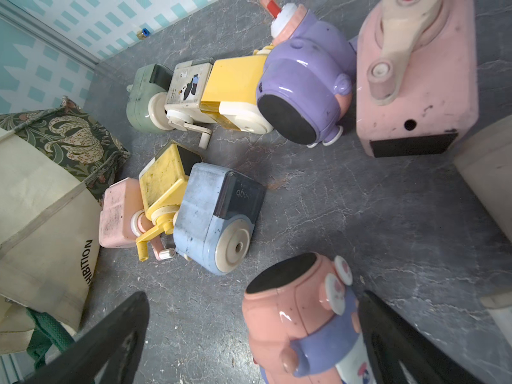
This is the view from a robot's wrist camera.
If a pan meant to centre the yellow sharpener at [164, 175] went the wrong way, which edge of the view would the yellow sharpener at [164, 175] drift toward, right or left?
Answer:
Left.
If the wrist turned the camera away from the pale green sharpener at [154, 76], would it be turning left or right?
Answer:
Right.
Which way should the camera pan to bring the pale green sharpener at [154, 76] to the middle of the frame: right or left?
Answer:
Left.
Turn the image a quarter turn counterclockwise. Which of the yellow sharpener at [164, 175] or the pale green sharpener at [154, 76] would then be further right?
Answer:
The yellow sharpener.
